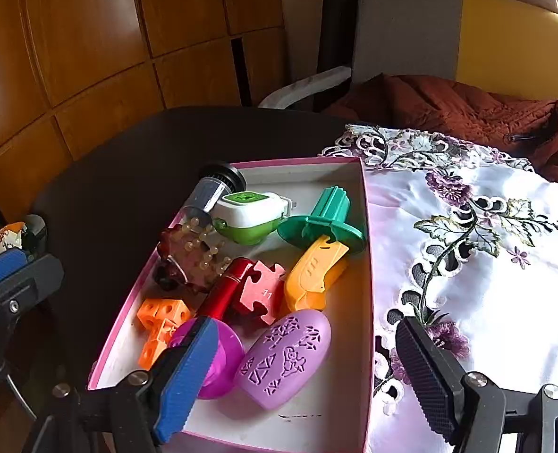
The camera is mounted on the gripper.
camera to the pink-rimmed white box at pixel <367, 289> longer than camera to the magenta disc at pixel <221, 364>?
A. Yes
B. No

A.

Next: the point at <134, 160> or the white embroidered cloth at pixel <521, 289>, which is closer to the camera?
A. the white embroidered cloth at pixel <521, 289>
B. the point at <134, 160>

A.

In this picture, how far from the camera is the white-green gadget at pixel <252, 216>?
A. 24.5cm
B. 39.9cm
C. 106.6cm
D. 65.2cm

A.

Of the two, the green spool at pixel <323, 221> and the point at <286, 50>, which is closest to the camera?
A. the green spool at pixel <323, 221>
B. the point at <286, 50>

A.

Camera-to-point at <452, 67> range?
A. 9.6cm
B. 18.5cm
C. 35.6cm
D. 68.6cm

D.

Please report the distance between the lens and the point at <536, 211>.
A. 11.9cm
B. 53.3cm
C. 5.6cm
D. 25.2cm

D.

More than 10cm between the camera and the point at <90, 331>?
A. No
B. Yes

B.

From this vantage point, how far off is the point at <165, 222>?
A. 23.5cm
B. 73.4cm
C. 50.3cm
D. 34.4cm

D.

